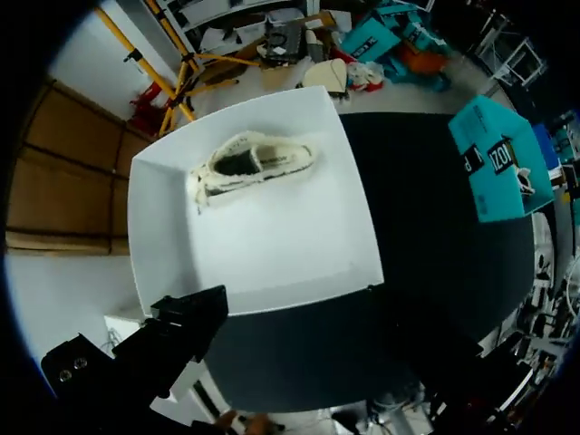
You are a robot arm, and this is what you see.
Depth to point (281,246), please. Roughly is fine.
Approximately 14 inches.
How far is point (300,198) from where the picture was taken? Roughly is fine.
It's roughly 14 inches from the lens.
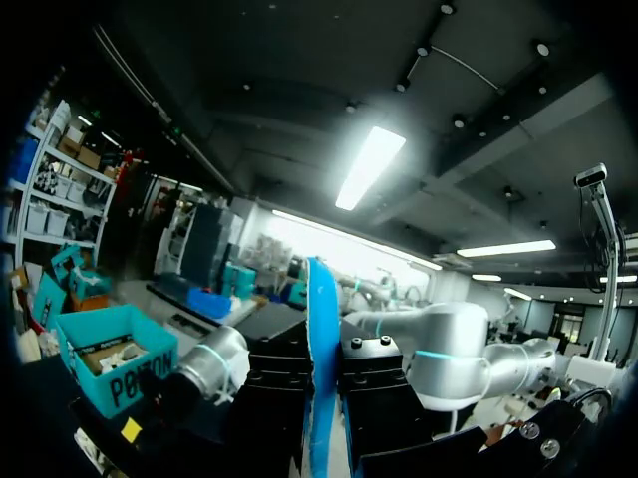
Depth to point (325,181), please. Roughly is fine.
Approximately 157 inches.
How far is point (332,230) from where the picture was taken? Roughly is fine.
It's roughly 199 inches from the lens.
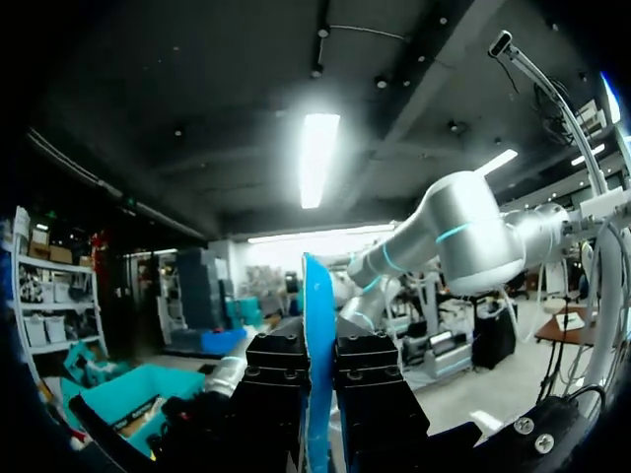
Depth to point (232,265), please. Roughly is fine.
Approximately 189 inches.
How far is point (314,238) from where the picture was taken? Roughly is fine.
It's roughly 198 inches from the lens.
